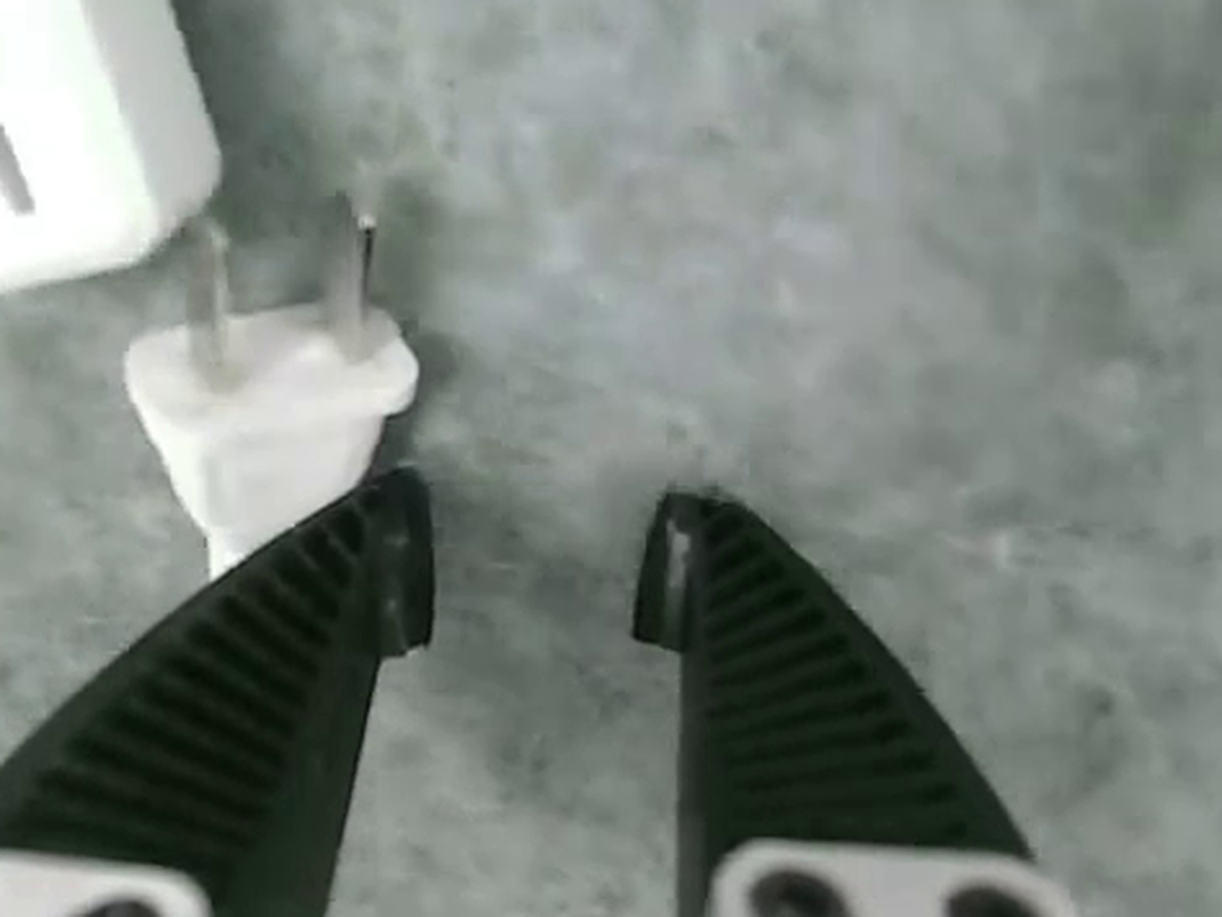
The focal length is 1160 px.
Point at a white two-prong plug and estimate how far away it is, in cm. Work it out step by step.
Position in the image: (262, 409)
Opposite edges: (144, 430), (392, 318)
Span in pixels = √((392 - 144)² + (430 - 318)²) = 272 px
Actual span ≈ 2.6 cm
Depth = focal length × actual span / span in pixels = 1160 × 2.6 / 272 = 11.1 cm
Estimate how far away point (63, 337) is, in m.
0.115
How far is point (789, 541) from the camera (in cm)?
12.4
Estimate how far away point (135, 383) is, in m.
0.113
